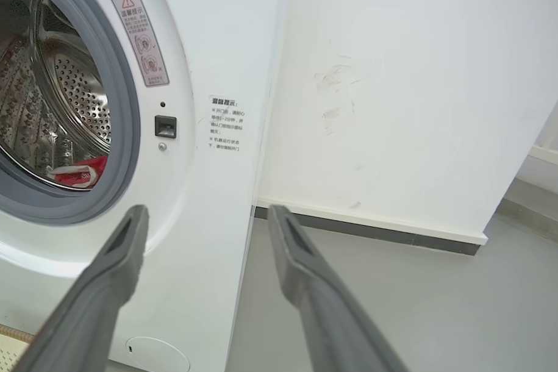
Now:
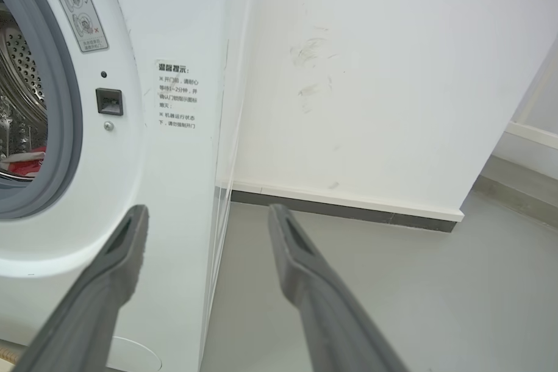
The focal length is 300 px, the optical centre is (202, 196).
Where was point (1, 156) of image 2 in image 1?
[47, 168]
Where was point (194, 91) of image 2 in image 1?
[240, 121]
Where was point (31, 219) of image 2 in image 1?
[83, 225]
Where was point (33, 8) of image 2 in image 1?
[108, 50]
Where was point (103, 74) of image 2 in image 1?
[162, 104]
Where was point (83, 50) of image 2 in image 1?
[147, 84]
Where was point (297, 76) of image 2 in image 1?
[321, 100]
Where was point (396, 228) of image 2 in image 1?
[418, 249]
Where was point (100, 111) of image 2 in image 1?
[156, 134]
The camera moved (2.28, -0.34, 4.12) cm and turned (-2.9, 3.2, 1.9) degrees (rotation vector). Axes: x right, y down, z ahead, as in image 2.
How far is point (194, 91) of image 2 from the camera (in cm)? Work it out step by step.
In image 1: (240, 121)
Lens distortion: small
Without the rotation = (240, 121) rotated by (2.9, -3.2, -1.9) degrees = (221, 104)
Parallax in x = 221 - 194 = 27 px
Pixels from centre = 221 - 202 = 19 px
Depth = (focal length * move right - pixels from centre * move ahead) / parallax = (300 * 2.28 - 19 * 4.12) / 27 = (684 - 78.28) / 27 = 605.72 / 27 = 22.4 cm
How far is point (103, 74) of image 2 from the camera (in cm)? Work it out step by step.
In image 1: (162, 104)
Lens distortion: small
Without the rotation = (162, 104) rotated by (2.9, -3.2, -1.9) degrees = (141, 88)
Parallax in x = 141 - 103 = 38 px
Pixels from centre = 141 - 202 = -61 px
Depth = (focal length * move right - pixels from centre * move ahead) / parallax = (300 * 2.28 - (-61) * 4.12) / 38 = (684 - (-251.32)) / 38 = 935.32 / 38 = 24.6 cm
